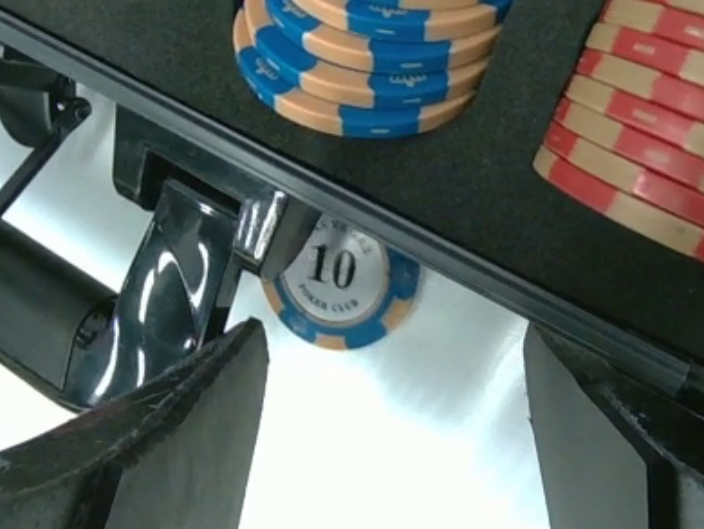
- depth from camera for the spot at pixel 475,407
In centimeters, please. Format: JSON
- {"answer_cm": 15.8}
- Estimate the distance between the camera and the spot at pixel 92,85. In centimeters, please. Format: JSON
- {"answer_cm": 12.3}
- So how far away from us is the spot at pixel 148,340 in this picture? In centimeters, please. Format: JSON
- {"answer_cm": 13.7}
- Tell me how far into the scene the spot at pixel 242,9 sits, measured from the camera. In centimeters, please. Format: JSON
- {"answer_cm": 11.1}
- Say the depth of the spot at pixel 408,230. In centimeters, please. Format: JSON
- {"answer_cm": 10.6}
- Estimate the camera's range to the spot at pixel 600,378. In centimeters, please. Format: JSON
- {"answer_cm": 10.6}
